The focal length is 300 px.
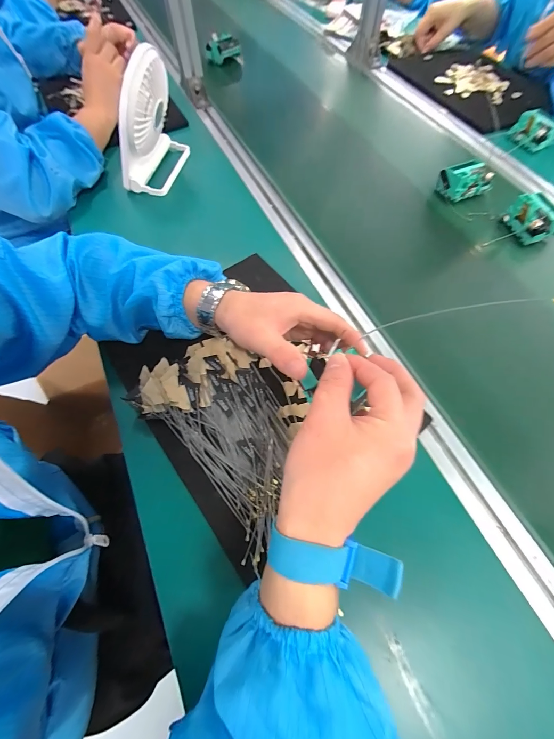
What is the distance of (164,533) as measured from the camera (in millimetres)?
296

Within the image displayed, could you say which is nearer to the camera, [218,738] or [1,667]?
[218,738]

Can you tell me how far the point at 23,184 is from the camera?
1.524 feet

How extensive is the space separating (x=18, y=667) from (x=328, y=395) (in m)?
0.284

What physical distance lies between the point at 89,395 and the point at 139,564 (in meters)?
0.761

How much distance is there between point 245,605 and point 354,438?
13.0cm

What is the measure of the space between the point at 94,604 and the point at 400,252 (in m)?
0.831

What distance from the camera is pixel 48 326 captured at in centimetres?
30.9

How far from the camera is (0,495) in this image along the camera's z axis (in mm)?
194

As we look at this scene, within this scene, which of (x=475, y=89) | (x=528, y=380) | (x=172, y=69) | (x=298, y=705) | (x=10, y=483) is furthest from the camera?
(x=172, y=69)

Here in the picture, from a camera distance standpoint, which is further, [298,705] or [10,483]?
[10,483]

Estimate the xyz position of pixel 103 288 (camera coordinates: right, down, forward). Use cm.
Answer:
(-18.6, -8.7, 32.3)

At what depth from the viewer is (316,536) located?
169mm

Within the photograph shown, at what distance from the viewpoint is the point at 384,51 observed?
2.510 ft

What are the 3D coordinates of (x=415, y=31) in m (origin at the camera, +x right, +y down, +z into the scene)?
(0.341, -0.830, 0.743)

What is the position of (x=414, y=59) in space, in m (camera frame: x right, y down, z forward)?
(0.332, -0.746, 0.728)

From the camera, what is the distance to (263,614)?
0.570 ft

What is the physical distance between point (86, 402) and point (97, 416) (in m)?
0.058

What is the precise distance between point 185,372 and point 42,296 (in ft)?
0.510

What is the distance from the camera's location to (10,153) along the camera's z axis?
436 mm

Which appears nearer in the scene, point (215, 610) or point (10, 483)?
point (10, 483)

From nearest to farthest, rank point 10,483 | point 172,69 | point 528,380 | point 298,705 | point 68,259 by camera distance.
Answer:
point 298,705 → point 10,483 → point 68,259 → point 528,380 → point 172,69

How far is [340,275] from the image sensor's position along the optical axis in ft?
1.439
